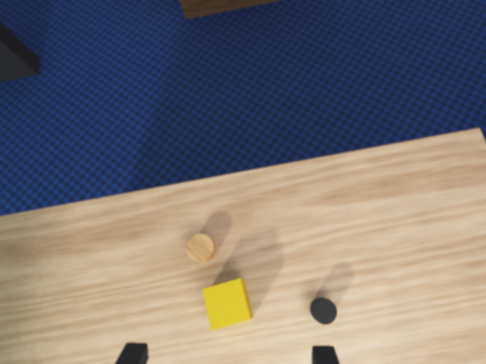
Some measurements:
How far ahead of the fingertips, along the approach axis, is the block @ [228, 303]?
About 0.261 metres

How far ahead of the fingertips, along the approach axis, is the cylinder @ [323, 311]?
About 0.265 metres

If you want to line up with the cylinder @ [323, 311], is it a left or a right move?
Right

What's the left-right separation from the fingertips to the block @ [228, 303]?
Left by 0.024 metres

